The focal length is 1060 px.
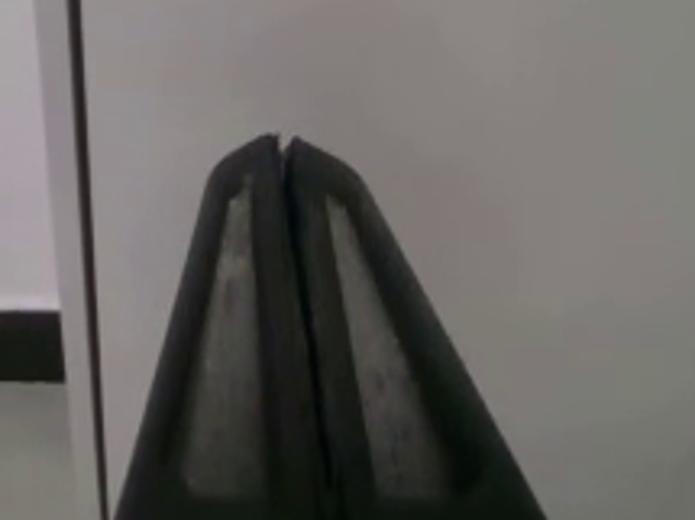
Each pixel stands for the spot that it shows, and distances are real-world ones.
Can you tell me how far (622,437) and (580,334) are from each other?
7.8 cm

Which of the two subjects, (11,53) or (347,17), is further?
(11,53)

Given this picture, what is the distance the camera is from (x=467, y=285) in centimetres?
40.2

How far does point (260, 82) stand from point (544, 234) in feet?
0.407

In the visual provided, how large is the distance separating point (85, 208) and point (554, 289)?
0.579ft

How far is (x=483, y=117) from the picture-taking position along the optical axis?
0.349 metres

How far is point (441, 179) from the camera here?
0.364m

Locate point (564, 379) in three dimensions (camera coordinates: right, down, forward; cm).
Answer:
(8.6, 4.8, 45.2)

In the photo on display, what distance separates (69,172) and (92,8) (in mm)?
56

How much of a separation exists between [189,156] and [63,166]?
41 mm

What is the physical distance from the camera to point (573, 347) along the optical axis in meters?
0.437

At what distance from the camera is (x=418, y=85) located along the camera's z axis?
13.22 inches

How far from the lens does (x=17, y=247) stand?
0.745 metres

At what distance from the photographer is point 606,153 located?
1.206 ft

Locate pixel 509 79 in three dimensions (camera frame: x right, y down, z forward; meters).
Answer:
(0.049, -0.057, 0.341)

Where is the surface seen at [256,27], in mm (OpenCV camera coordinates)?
(-27, -69, 312)

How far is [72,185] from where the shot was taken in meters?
0.331

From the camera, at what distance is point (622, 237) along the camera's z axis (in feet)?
1.305
